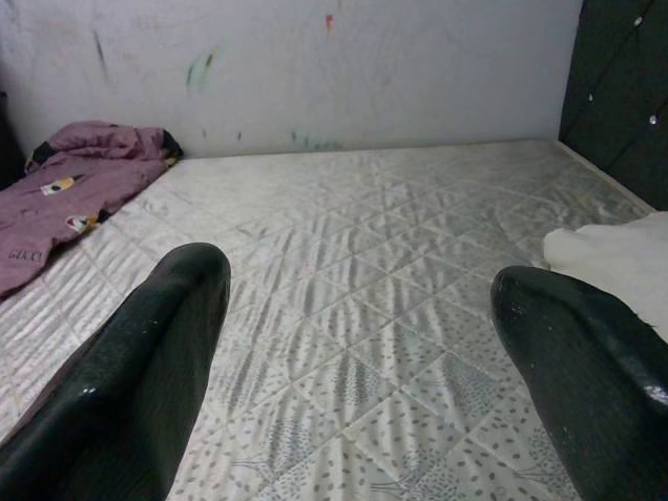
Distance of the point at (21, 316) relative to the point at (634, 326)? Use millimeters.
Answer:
918 mm
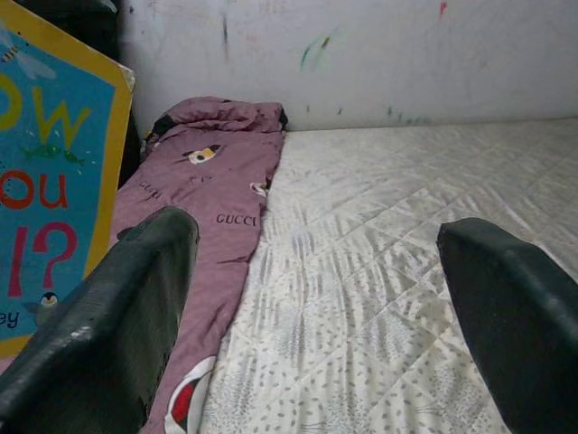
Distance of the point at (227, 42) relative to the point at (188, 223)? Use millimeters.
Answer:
1336 mm
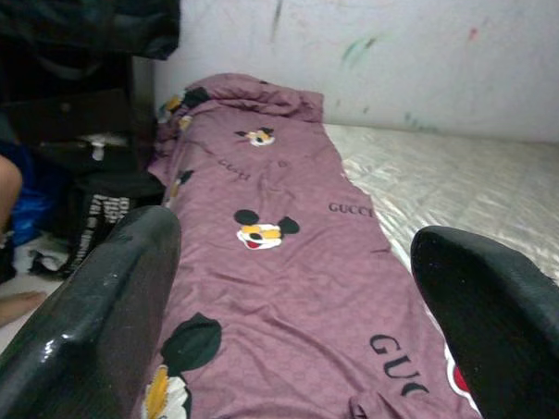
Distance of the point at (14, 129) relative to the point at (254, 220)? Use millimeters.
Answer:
667 mm
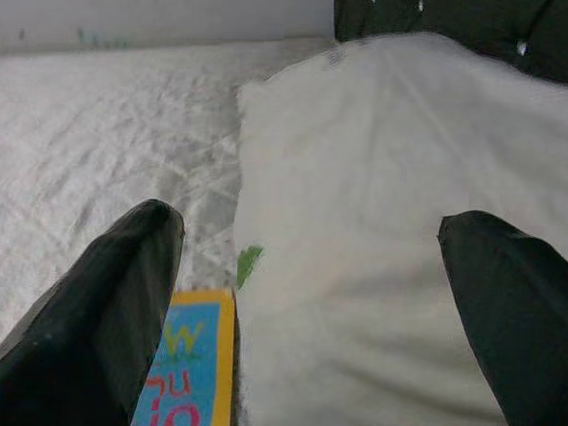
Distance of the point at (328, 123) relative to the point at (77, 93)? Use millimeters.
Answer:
813 mm
